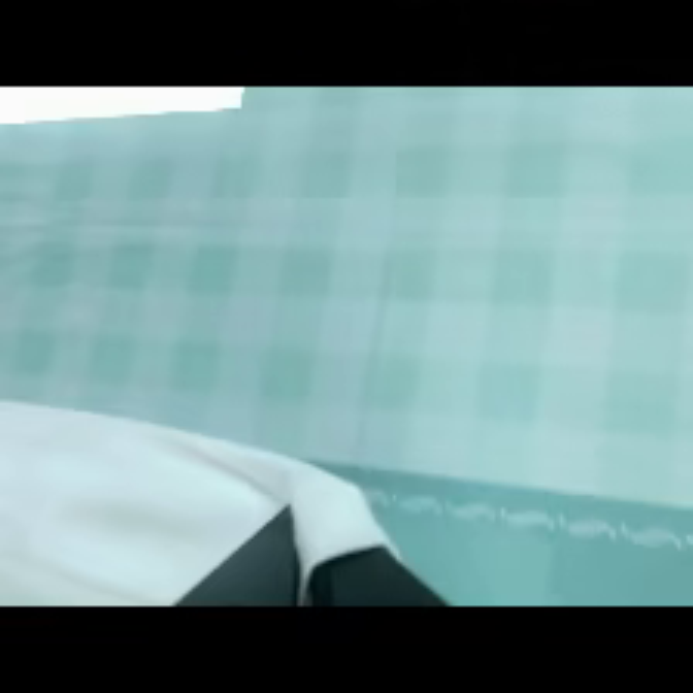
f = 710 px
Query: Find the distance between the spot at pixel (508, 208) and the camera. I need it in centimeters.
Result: Around 50.5 cm.
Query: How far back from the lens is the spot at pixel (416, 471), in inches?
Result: Roughly 18.9 in from the viewpoint.
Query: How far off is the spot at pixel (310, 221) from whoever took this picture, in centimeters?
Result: It's about 55.4 cm away.
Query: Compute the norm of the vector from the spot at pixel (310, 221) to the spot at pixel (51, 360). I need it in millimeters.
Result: Around 252 mm, point to point.
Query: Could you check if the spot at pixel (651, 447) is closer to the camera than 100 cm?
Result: Yes.
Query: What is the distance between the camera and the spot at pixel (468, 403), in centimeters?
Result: Close to 48.0 cm.
